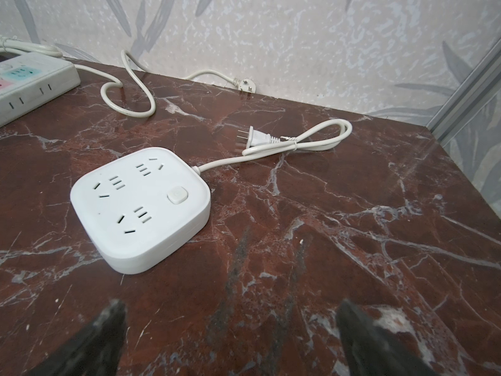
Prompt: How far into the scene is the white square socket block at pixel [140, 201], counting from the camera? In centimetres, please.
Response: 17.6 cm

